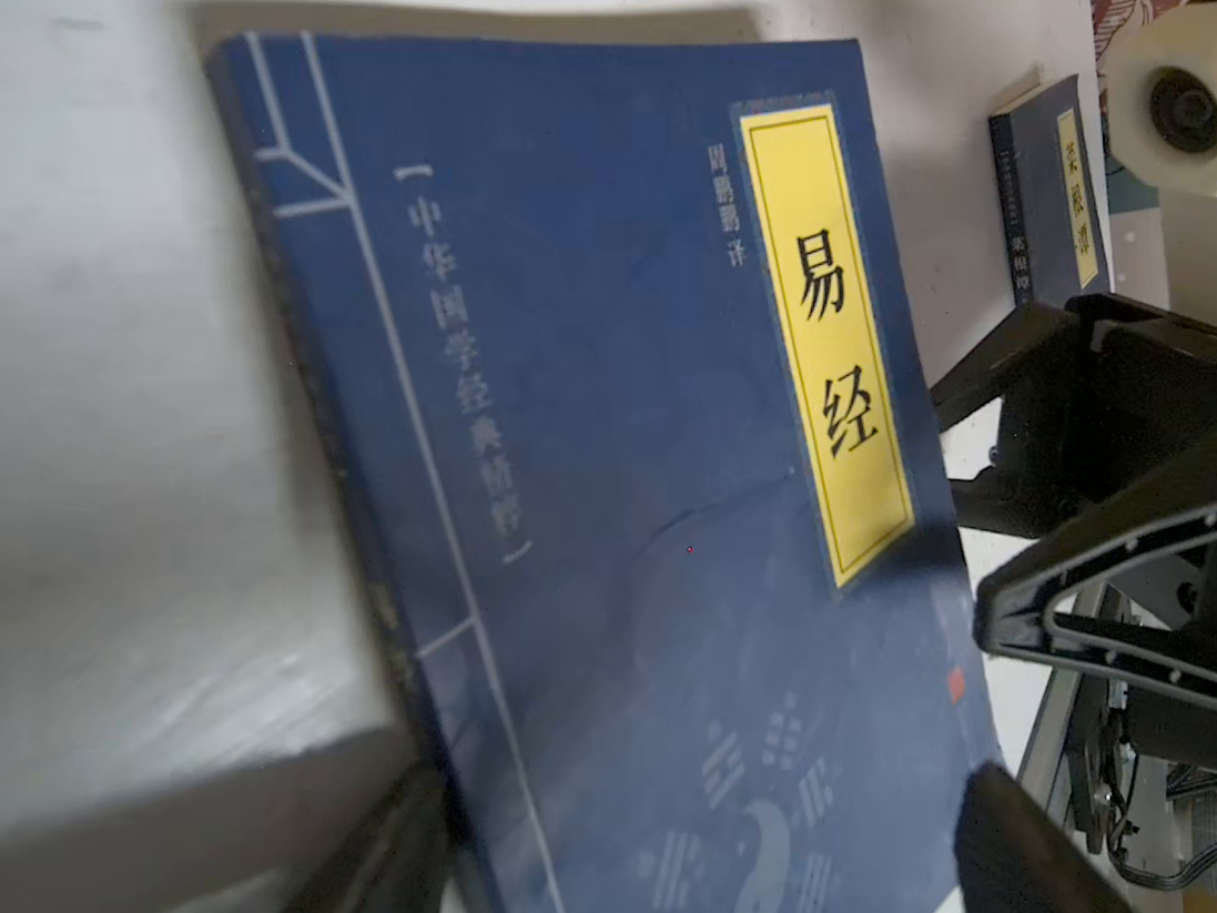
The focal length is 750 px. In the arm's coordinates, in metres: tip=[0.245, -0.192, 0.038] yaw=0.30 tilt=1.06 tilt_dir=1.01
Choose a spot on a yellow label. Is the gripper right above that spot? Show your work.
Yellow label: pixel (794, 151)
Where the gripper would land: (572, 770)
Offset right in the image ~ 0.047 m
Offset up in the image ~ 0.100 m
Image right, in the arm's axes = (cos(yaw), sin(yaw)) = (cos(0.30), sin(0.30)) = (0.955, 0.296)
Image up, in the arm's axes = (-sin(yaw), cos(yaw)) = (-0.296, 0.955)
Move = offset right * image right + offset up * image up = 0.047 * (0.955, 0.296) + 0.100 * (-0.296, 0.955) = (0.015, 0.109) m
Goal = tip + move = (0.245, -0.192) + (0.015, 0.109) = (0.260, -0.083) m
Length of the move = sqrt(0.015**2 + 0.109**2) = 0.110 m
Lined up (within 0.02 m)? 0.110 >= 0.02, so no
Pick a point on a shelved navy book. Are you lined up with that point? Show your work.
Shelved navy book: pixel (580, 243)
Where the gripper would land: (572, 770)
Offset right in the image ~ -0.004 m
Offset up in the image ~ 0.070 m
Image right, in the arm's axes = (cos(yaw), sin(yaw)) = (cos(0.30), sin(0.30)) = (0.955, 0.296)
Image up, in the arm's axes = (-sin(yaw), cos(yaw)) = (-0.296, 0.955)
Move = offset right * image right + offset up * image up = -0.004 * (0.955, 0.296) + 0.070 * (-0.296, 0.955) = (-0.025, 0.066) m
Goal = tip + move = (0.245, -0.192) + (-0.025, 0.066) = (0.220, -0.126) m
Length of the move = sqrt((-0.025)**2 + 0.066**2) = 0.071 m
Lined up (within 0.02 m)? 0.071 >= 0.02, so no
